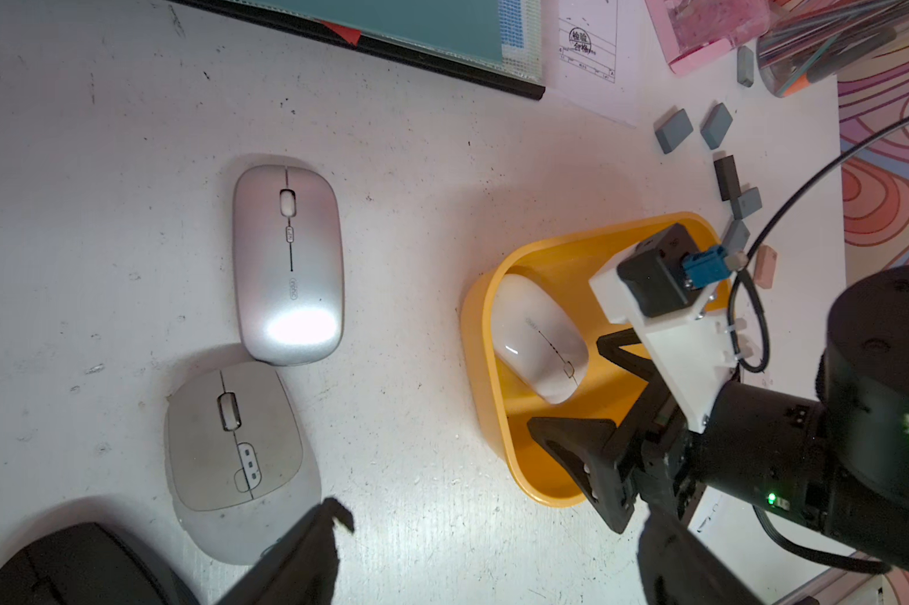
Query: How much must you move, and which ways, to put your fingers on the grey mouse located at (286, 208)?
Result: Left by 11.6 cm, up by 3.6 cm, forward by 16.2 cm
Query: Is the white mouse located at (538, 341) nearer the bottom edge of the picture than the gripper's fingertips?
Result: No
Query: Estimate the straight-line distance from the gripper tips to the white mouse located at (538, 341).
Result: Around 19.8 cm
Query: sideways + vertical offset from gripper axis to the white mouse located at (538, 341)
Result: Right by 3.7 cm, down by 6.1 cm
